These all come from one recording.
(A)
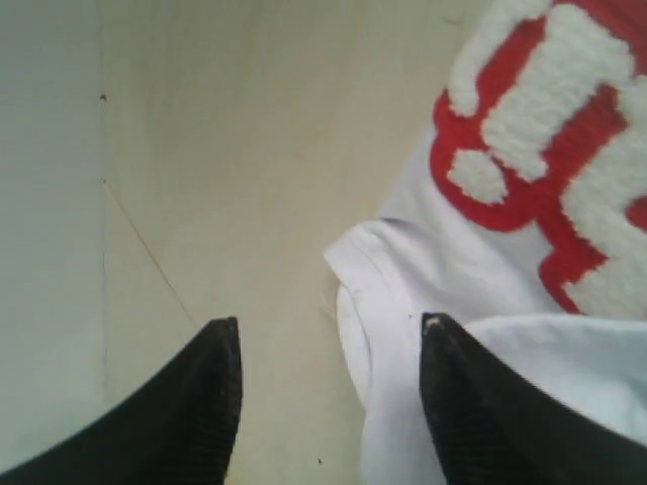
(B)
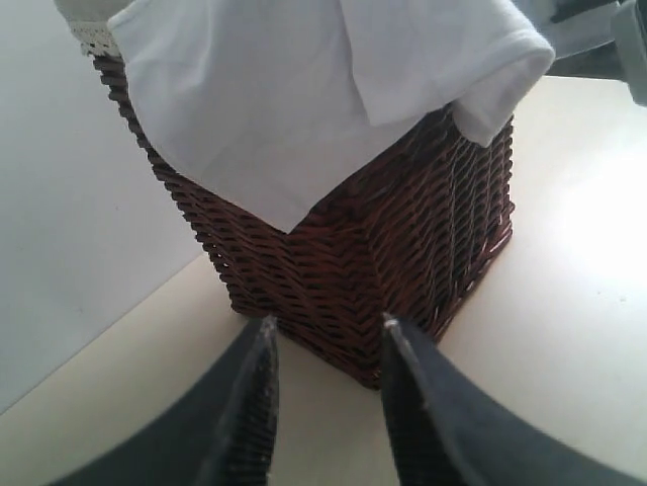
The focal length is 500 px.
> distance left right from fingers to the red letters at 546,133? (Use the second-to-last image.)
2 inches to the right
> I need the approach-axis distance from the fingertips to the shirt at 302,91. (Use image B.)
~6 inches
